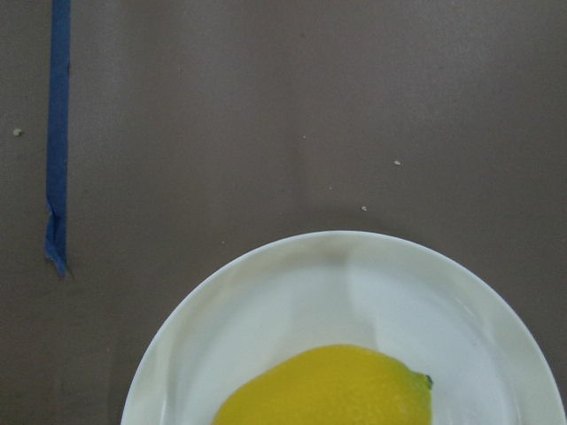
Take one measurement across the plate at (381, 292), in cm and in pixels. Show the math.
Real size ~ 15.3 cm
Opposite edges: (160, 328), (525, 328)
Apparent size = 525 - 160 = 365 px
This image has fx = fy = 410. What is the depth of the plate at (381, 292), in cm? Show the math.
Distance from the camera = focal length * real size / apparent size = 410 * 15.3 / 365 = 17.2 cm
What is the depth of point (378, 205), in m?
0.20
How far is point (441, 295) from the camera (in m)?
0.18
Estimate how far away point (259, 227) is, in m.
0.20
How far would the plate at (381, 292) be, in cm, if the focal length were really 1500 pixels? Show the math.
Distance from the camera = focal length * real size / apparent size = 1500 * 15.3 / 365 = 62.9 cm
